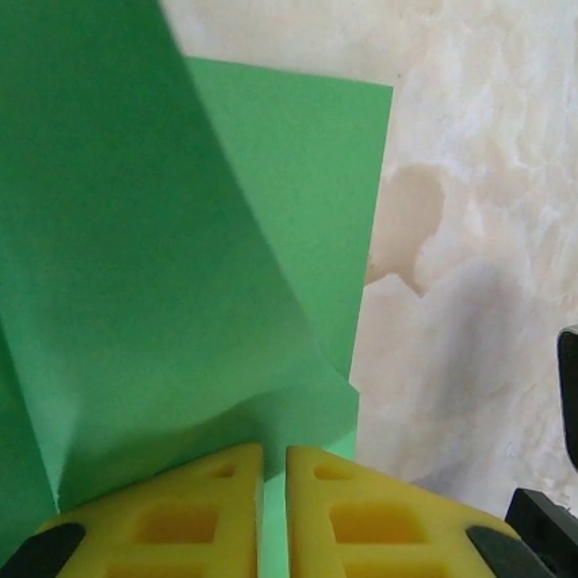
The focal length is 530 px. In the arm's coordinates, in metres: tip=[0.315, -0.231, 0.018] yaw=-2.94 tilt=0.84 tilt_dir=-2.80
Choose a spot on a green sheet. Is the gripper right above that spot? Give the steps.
Green sheet: pixel (165, 205)
Where the gripper would land: (272, 469)
Error right in the image ≈ -0.018 m
Error up in the image ≈ 0.051 m
Image right, in the arm's axes = (cos(yaw), sin(yaw)) = (cos(-2.94), sin(-2.94)) = (-0.980, -0.200)
Image up, in the arm's axes = (-sin(yaw), cos(yaw)) = (0.200, -0.980)
Move = error right × image right + error up × image up = -0.018 × (-0.980, -0.200) + 0.051 × (0.200, -0.980) = (0.028, -0.046) m
New position = tip + move = (0.315, -0.231) + (0.028, -0.046) = (0.343, -0.277) m
Length of the move = √(0.028² + (-0.046)²) = 0.054 m
Lined up (within 0.02 m)? 0.054 ≥ 0.02, so no
